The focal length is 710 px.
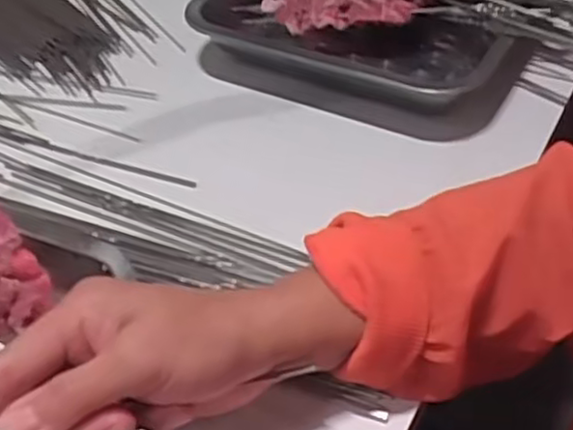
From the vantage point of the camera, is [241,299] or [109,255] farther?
[109,255]

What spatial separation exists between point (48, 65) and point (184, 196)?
22.0 cm

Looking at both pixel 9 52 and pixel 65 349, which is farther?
pixel 9 52

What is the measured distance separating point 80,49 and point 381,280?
0.416 meters

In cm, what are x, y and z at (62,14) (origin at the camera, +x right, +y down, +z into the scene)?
(-20.4, -18.4, 68.0)

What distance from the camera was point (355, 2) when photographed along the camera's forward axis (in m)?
0.578

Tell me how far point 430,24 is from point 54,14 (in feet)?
1.136

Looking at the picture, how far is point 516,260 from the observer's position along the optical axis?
1.106 ft

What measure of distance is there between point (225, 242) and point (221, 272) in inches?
1.00

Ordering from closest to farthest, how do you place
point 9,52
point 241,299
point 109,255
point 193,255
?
1. point 241,299
2. point 109,255
3. point 193,255
4. point 9,52

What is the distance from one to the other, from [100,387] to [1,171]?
0.295 metres

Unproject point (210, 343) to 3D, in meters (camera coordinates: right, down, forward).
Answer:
(-0.031, 0.053, 0.296)

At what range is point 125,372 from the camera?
284mm

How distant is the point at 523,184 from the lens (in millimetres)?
364

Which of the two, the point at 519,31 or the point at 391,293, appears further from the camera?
the point at 519,31

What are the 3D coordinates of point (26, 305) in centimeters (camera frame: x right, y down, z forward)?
(-10.9, 3.9, 31.4)

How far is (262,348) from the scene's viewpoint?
31.1 centimetres

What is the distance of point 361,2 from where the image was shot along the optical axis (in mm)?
577

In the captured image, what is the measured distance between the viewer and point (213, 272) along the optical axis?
437mm

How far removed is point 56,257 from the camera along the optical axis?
409mm

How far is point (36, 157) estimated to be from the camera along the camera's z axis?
539 millimetres

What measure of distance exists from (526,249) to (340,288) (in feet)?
0.316

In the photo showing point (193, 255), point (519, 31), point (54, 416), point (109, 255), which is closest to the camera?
point (54, 416)
